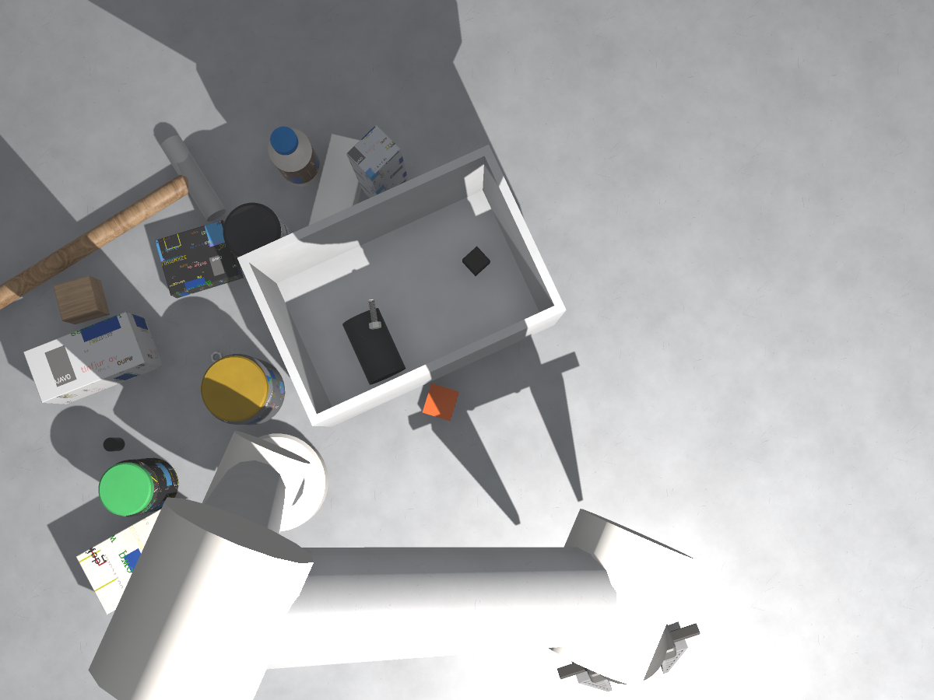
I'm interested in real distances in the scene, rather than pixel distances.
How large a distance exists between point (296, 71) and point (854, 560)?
3.008 ft

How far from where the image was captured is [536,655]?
1292mm

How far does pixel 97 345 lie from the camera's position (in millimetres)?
1245

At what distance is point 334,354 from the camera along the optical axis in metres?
1.317

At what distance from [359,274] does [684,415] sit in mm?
436

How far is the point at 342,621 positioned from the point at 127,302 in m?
0.832

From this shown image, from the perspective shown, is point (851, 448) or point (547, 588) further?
point (851, 448)

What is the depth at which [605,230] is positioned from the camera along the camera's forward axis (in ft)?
4.367

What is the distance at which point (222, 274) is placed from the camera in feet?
4.259

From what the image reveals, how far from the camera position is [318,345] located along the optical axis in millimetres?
1318

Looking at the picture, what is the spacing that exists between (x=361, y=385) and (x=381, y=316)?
91 mm

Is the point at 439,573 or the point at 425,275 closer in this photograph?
the point at 439,573

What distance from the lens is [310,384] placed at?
120.9cm

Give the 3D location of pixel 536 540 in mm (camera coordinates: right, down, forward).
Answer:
(85, 233, 1303)

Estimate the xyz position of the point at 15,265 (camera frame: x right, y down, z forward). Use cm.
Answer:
(-56.1, -10.5, 133.0)

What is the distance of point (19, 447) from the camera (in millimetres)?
1313

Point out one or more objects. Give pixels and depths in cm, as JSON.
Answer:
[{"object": "hammer", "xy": [123, 221], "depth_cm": 130.8}, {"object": "cube", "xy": [475, 260], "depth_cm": 130.1}]

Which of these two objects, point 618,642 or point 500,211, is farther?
point 500,211
